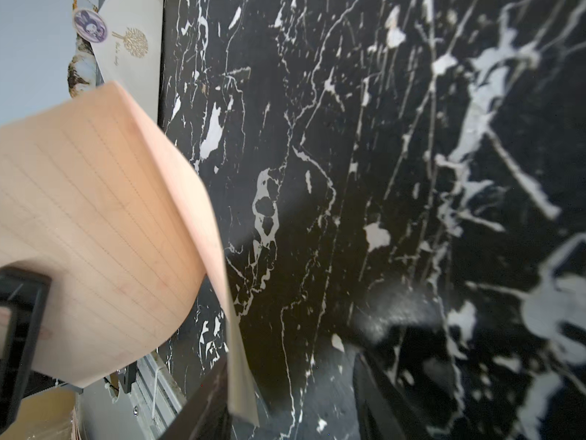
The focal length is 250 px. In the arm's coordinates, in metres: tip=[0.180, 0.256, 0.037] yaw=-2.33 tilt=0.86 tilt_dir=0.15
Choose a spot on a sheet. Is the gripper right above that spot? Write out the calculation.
Sheet: pixel (239, 380)
Where the gripper would land: (338, 339)
Gap right in the image ≈ -0.017 m
Gap up in the image ≈ -0.007 m
Image right, in the arm's axes = (cos(yaw), sin(yaw)) = (cos(-2.33), sin(-2.33)) = (-0.688, -0.725)
Image up, in the arm's axes = (-sin(yaw), cos(yaw)) = (0.725, -0.688)
Move = gap right × image right + gap up × image up = -0.017 × (-0.688, -0.725) + (-0.007) × (0.725, -0.688) = (0.007, 0.017) m
New position = tip + move = (0.180, 0.256) + (0.007, 0.017) = (0.187, 0.273) m
Length of the move = √(0.007² + 0.017²) = 0.018 m
Lined up (within 0.02 m)? 0.018 < 0.02, so yes
